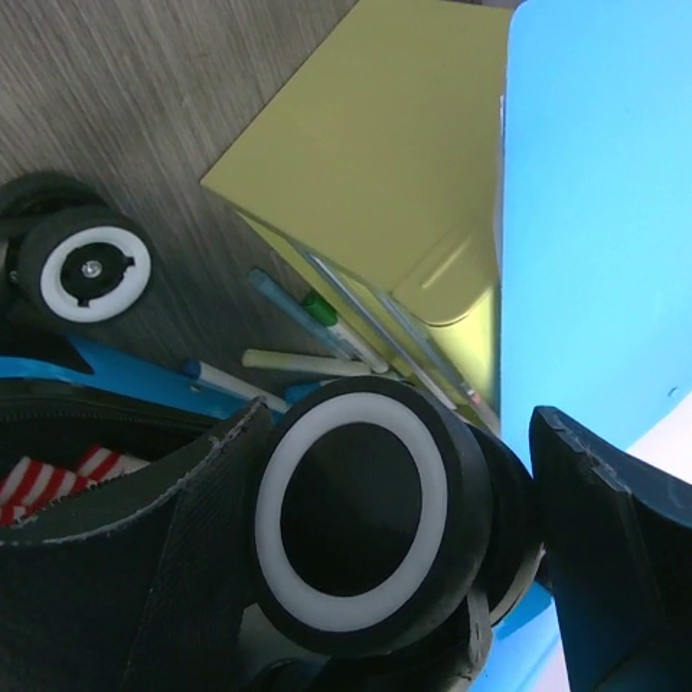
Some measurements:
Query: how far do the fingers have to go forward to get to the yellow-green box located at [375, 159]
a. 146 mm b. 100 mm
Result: a. 146 mm
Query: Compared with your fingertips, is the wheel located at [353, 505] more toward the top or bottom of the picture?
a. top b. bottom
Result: b. bottom
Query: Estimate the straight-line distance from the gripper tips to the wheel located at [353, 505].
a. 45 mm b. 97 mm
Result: a. 45 mm
